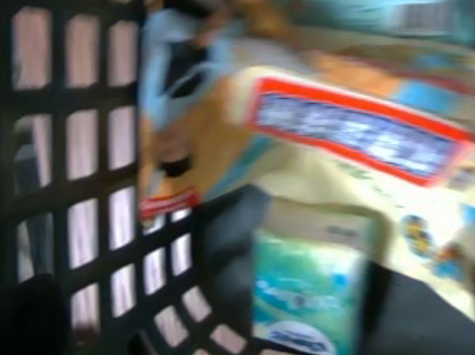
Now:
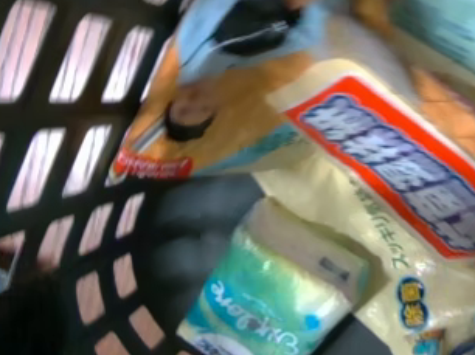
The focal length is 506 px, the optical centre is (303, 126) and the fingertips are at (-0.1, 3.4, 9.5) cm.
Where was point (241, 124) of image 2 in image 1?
[219, 147]
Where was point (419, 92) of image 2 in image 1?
[315, 67]
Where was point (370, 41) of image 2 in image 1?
[266, 46]
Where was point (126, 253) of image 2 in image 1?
[193, 286]
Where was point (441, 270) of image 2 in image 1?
[425, 199]
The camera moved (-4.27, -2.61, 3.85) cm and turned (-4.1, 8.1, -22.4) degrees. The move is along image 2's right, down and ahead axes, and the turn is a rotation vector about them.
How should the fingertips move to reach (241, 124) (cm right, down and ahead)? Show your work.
Same point in image 1: (219, 147)
Lens distortion: small
Without the rotation = (219, 147) rotated by (4.1, -8.1, 22.4) degrees = (150, 63)
Parallax in x = 150 - 241 = -91 px
Pixels from centre = 150 - 303 = -153 px
Depth = (focal length * move right - pixels from centre * move ahead) / parallax = (506 * (-4.27) - (-153) * 3.85) / (-91) = (-2160.62 - (-589.05)) / (-91) = -1571.57 / (-91) = 17.3 cm
Right of the camera = (x - centre x) * depth / focal length = (241 - 303) * 17.3 / 506 = -2.1 cm
Down from the camera = (y - centre y) * depth / focal length = (124 - 126) * 17.3 / 506 = -0.1 cm
From the fingertips = (right, down, depth) - fingertips = (-2.1, -0.1, 17.3) - (-0.1, 3.4, 9.5) = (-2.0, -3.5, 7.8) cm
Is that point where the fingertips would close? no
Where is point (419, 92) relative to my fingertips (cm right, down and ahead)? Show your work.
Same point in image 1: (315, 67)
Lens distortion: small
Without the rotation = (315, 67) rotated by (4.1, -8.1, 22.4) degrees = (274, 26)
Parallax in x = 274 - 419 = -145 px
Pixels from centre = 274 - 303 = -29 px
Depth = (focal length * move right - pixels from centre * move ahead) / parallax = (506 * (-4.27) - (-29) * 3.85) / (-145) = (-2160.62 - (-111.65)) / (-145) = -2048.97 / (-145) = 14.1 cm
Right of the camera = (x - centre x) * depth / focal length = (419 - 303) * 14.1 / 506 = 3.2 cm
Down from the camera = (y - centre y) * depth / focal length = (92 - 126) * 14.1 / 506 = -0.9 cm
From the fingertips = (right, down, depth) - fingertips = (3.2, -0.9, 14.1) - (-0.1, 3.4, 9.5) = (3.3, -4.3, 4.6) cm
Is that point where the fingertips would close? no
